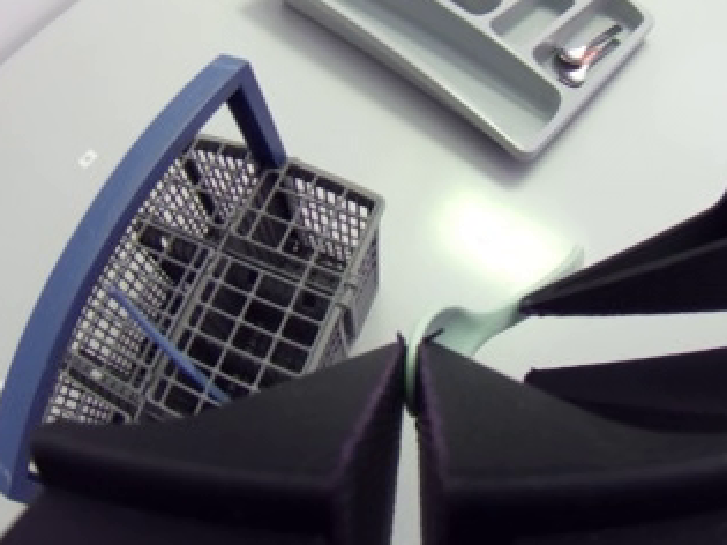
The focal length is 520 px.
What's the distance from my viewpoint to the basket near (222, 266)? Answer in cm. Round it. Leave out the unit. 28
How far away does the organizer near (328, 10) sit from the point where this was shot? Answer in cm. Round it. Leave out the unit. 45
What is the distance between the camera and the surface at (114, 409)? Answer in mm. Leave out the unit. 247
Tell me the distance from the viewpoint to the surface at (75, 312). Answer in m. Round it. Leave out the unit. 0.16
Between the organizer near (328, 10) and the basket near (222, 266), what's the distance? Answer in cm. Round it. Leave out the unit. 30
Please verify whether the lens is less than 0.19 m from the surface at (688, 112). No
